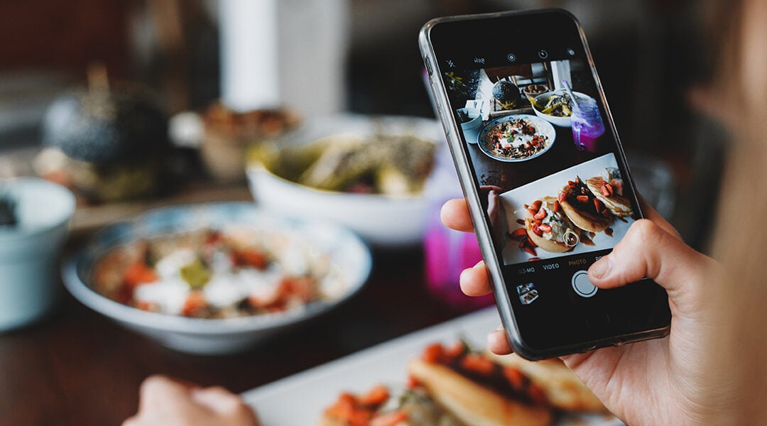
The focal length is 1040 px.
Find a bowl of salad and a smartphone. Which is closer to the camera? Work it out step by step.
Bowl of salad: at (216, 273), depth ≈ 65.9 cm
Smartphone: at (539, 177), depth ≈ 48.6 cm
Comparison: 48.6 < 65.9
Closer to the camera: smartphone
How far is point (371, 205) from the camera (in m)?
0.713
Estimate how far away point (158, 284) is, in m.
0.651
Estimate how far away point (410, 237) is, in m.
0.728
